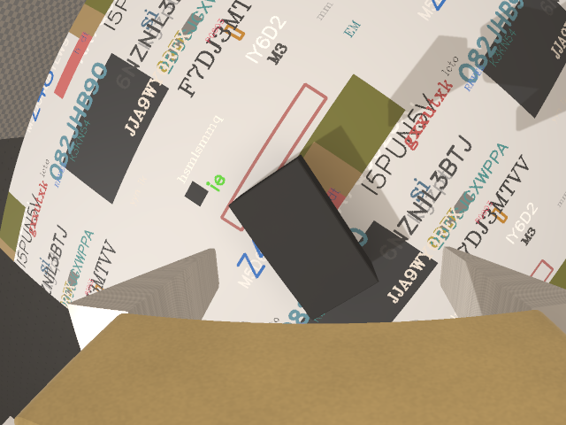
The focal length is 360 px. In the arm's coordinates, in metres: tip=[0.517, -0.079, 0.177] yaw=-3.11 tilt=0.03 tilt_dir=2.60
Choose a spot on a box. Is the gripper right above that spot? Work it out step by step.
Box: pixel (304, 238)
Spot straight below the gripper: (326, 218)
Error right in the image ≈ -0.014 m
Error up in the image ≈ -0.013 m
Image right, in the arm's axes = (cos(yaw), sin(yaw)) = (cos(-3.11), sin(-3.11)) = (-1.000, -0.032)
Image up, in the arm's axes = (-sin(yaw), cos(yaw)) = (0.032, -1.000)
Move = error right × image right + error up × image up = -0.014 × (-1.000, -0.032) + (-0.013) × (0.032, -1.000) = (0.014, 0.013) m
New position = tip + move = (0.517, -0.079) + (0.014, 0.013) = (0.531, -0.066) m
Length of the move = √(0.014² + 0.013²) = 0.019 m
Lined up (within 0.02 m)? 0.019 < 0.02, so yes
